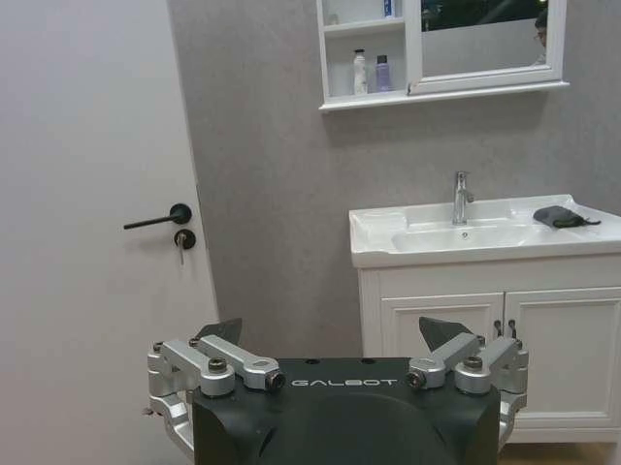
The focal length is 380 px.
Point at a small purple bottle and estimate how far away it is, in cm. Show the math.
Location: (382, 68)
Edges: (384, 55), (384, 91)
Apparent size = 91 - 55 = 36 px
Real size ≈ 11.3 cm
Depth = focal length × real size / apparent size = 380 × 11.3 / 36 = 119.3 cm
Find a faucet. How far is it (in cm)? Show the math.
Location: (464, 198)
Edges: (462, 224), (465, 171)
Apparent size = √((465 - 462)² + (224 - 171)²) = 53 px
Real size ≈ 18.2 cm
Depth = focal length × real size / apparent size = 380 × 18.2 / 53 = 130.5 cm
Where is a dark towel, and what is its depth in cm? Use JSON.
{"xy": [557, 217], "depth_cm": 115.5}
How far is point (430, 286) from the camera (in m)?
0.983
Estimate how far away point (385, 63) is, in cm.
121.6
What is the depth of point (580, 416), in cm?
105.0
